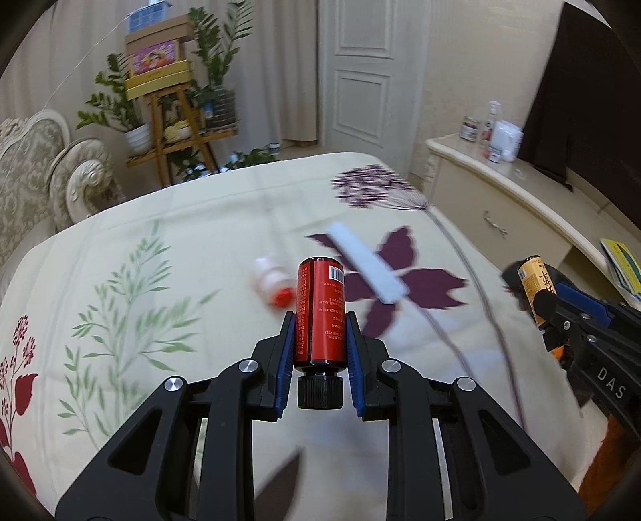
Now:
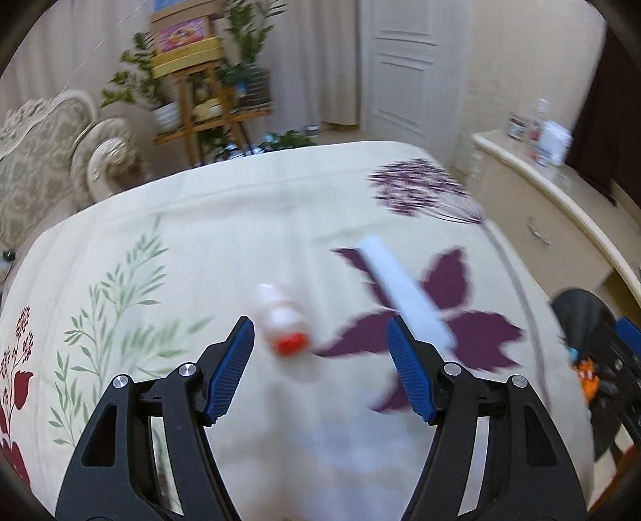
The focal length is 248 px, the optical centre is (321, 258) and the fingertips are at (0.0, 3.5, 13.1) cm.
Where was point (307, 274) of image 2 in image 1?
[288, 254]
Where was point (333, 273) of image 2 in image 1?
[309, 252]
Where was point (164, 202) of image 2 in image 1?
[159, 211]
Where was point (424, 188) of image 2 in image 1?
[376, 187]
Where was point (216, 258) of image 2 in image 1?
[215, 249]
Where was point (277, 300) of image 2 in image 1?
[272, 266]
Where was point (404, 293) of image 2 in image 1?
[365, 260]
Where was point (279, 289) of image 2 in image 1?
[272, 260]
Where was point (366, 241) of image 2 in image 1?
[333, 227]
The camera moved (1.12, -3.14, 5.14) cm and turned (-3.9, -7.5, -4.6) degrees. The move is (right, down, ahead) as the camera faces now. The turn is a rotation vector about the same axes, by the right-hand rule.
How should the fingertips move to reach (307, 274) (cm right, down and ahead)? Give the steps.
Same point in image 1: (288, 254)
Lens distortion: small
Without the rotation = (288, 254) rotated by (3.9, 7.5, 4.6) degrees = (322, 236)
Shift in y = 236 - 274 = -38 px
Pixels from centre = 236 - 258 = -22 px
Depth = (focal length × move down - pixels from centre × move ahead) / shift = (248 × (-3.14) - (-22) × 5.14) / (-38) = (-778.72 - (-113.08)) / (-38) = -665.64 / (-38) = 17.5 cm
Right of the camera = (x - centre x) × depth / focal length = (307 - 321) × 17.5 / 248 = -1.0 cm
Down from the camera = (y - centre y) × depth / focal length = (274 - 258) × 17.5 / 248 = 1.1 cm
From the fingertips = (right, down, depth) - fingertips = (-1.0, 1.1, 17.5) - (0.0, 3.5, 13.1) = (-1.0, -2.4, 4.4) cm
Is that point where the fingertips would close? no
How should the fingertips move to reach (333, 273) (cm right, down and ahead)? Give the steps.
Same point in image 1: (309, 252)
Lens distortion: small
Without the rotation = (309, 252) rotated by (3.9, 7.5, 4.6) degrees = (343, 235)
Shift in y = 235 - 273 = -38 px
Pixels from centre = 235 - 258 = -23 px
Depth = (focal length × move down - pixels from centre × move ahead) / shift = (248 × (-3.14) - (-23) × 5.14) / (-38) = (-778.72 - (-118.22)) / (-38) = -660.5 / (-38) = 17.4 cm
Right of the camera = (x - centre x) × depth / focal length = (333 - 321) × 17.4 / 248 = 0.8 cm
Down from the camera = (y - centre y) × depth / focal length = (273 - 258) × 17.4 / 248 = 1.1 cm
From the fingertips = (right, down, depth) - fingertips = (0.8, 1.1, 17.4) - (0.0, 3.5, 13.1) = (0.8, -2.4, 4.3) cm
Is that point where the fingertips would close? no
